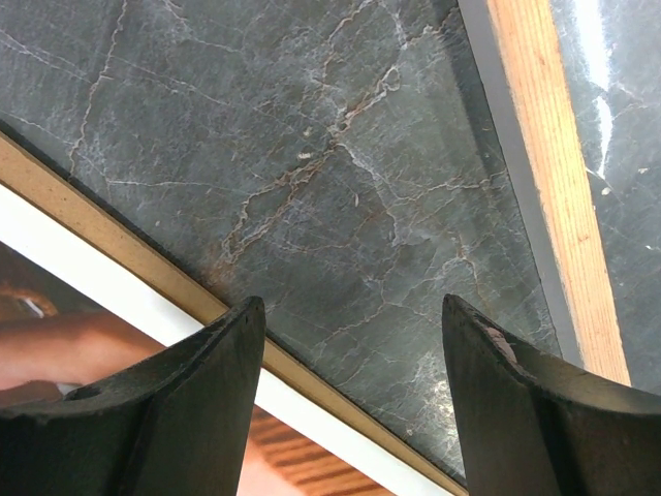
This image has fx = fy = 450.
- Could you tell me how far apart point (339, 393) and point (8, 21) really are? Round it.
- I get 16 centimeters.
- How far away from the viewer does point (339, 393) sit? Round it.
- It's roughly 18 centimeters from the lens.
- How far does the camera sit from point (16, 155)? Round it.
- I'd say 13 centimeters.
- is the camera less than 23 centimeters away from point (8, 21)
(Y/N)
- Y.
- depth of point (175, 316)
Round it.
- It's about 15 centimeters away.
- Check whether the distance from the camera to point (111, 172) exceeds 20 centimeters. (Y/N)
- N.
